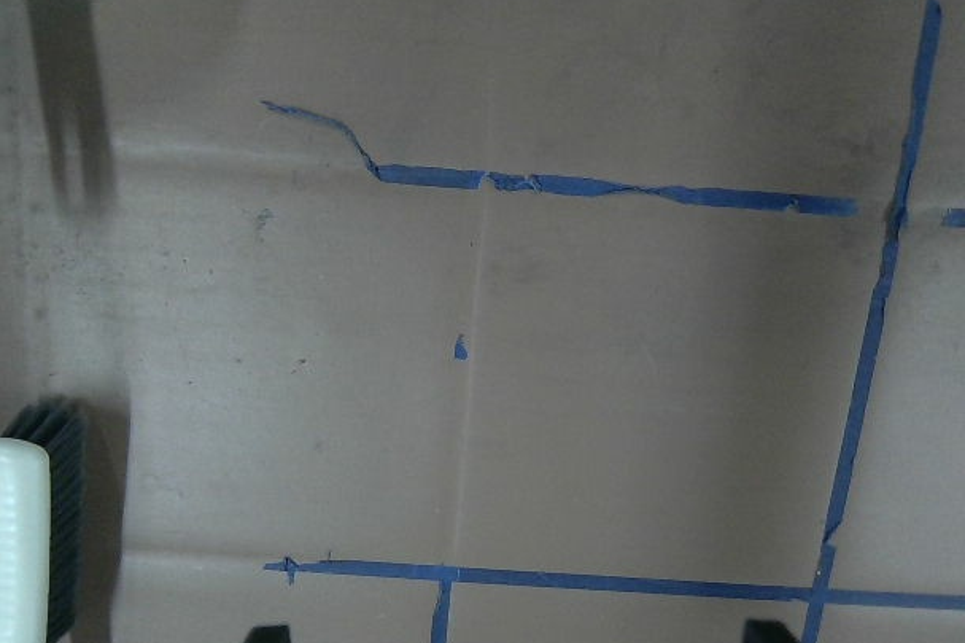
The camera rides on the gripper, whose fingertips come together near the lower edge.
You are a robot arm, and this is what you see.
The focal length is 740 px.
Query: distance gripper fingertips→the brush handle located at [8, 468]?
Result: ~33.4 cm
